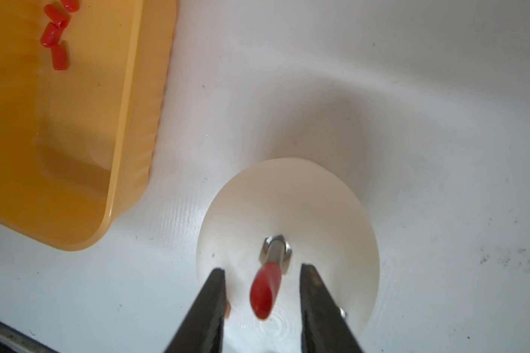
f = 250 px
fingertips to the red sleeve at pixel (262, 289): 6 mm
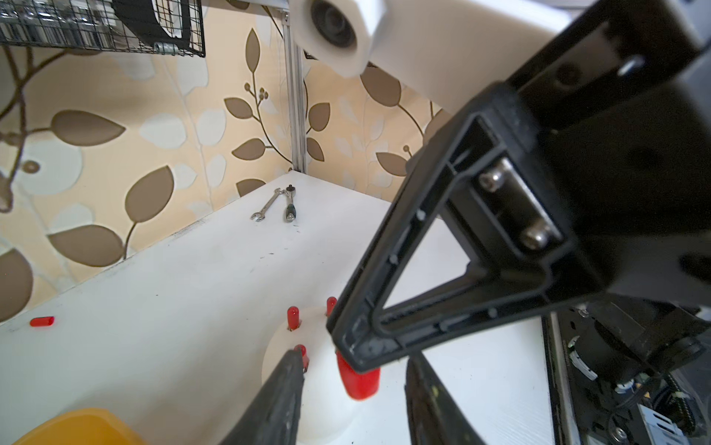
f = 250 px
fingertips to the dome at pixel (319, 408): 170 mm
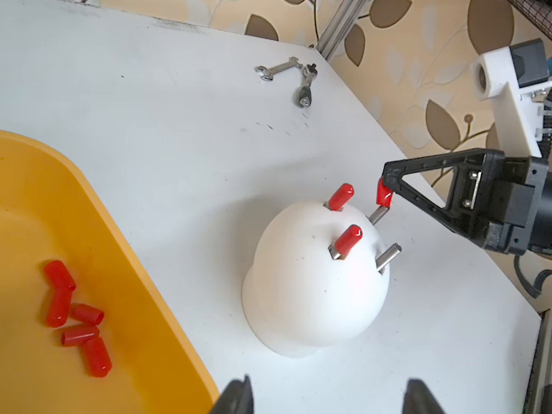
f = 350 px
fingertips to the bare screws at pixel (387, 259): 185 mm
